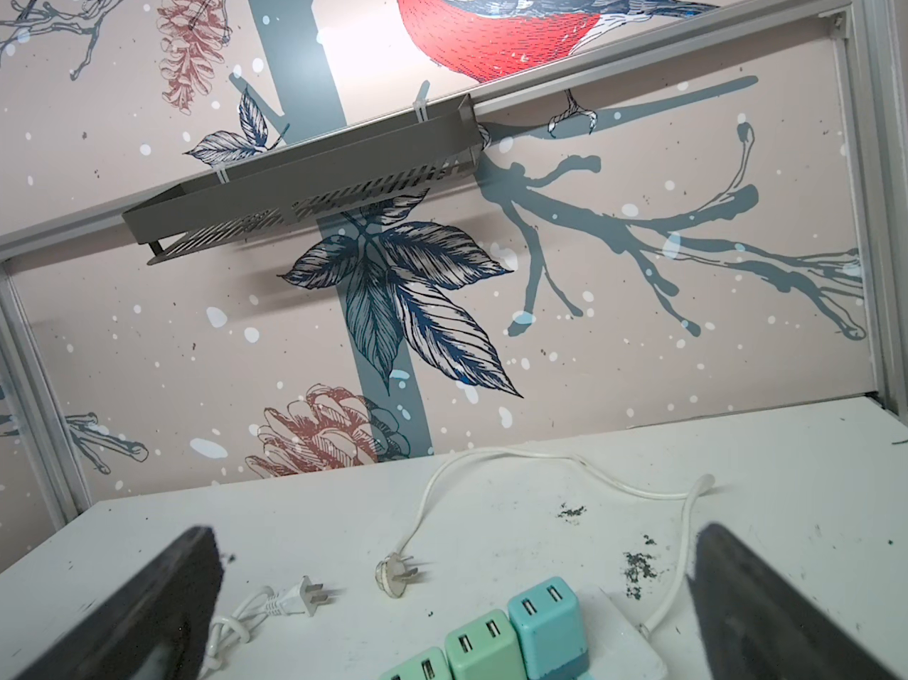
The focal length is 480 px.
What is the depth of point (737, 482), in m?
0.46
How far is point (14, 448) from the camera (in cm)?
75.9
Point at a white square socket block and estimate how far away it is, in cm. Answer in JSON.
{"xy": [626, 679], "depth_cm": 28.9}
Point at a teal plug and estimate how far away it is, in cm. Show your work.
Location: (545, 611)
Edges: (520, 644), (583, 626)
Span in the image = √((583 − 520)² + (644 − 626)²) = 66 px
Actual span ≈ 4.1 cm
Depth = focal length × actual span ÷ span in the image = 480 × 4.1 ÷ 66 = 29.8 cm
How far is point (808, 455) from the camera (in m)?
0.47
